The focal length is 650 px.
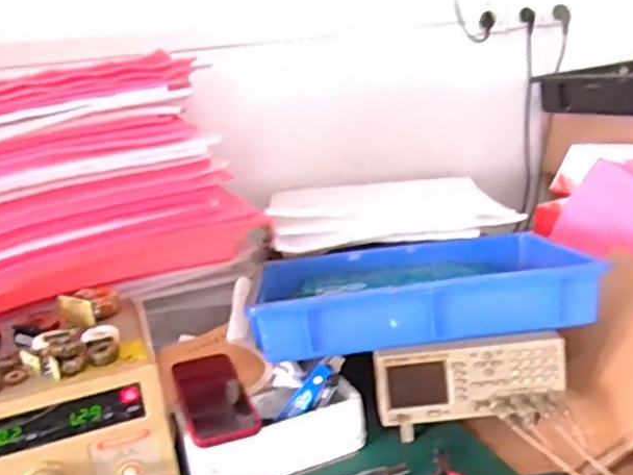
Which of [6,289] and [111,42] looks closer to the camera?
[6,289]

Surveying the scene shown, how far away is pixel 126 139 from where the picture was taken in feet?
2.900

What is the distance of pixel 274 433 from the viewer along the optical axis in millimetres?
744

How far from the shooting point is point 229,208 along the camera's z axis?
3.290 ft

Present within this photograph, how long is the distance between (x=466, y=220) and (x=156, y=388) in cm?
55.6

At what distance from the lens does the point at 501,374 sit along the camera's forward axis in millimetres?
742

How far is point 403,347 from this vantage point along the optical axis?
0.752 metres

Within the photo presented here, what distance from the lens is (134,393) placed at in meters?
0.695

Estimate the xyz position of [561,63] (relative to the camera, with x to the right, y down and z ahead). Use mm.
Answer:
(531, -378, 1419)

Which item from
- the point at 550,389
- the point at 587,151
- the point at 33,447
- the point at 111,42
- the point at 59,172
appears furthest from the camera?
the point at 111,42

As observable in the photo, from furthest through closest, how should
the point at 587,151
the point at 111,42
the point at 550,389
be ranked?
the point at 111,42, the point at 587,151, the point at 550,389

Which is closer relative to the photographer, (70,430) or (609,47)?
(70,430)

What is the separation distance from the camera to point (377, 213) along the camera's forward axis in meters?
1.053

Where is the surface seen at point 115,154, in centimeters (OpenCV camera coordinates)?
(-26.4, -10.8, 85.6)

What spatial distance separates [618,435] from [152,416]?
0.497 metres

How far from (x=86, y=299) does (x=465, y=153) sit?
89.1cm

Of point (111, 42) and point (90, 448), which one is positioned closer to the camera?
point (90, 448)

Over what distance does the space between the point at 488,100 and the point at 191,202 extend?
0.742m

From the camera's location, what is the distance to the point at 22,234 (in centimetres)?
87.6

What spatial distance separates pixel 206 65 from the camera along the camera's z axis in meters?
0.935

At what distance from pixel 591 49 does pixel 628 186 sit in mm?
575

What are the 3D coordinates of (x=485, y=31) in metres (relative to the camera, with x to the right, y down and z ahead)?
(0.350, -0.425, 1.356)

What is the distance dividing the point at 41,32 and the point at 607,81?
1102 millimetres
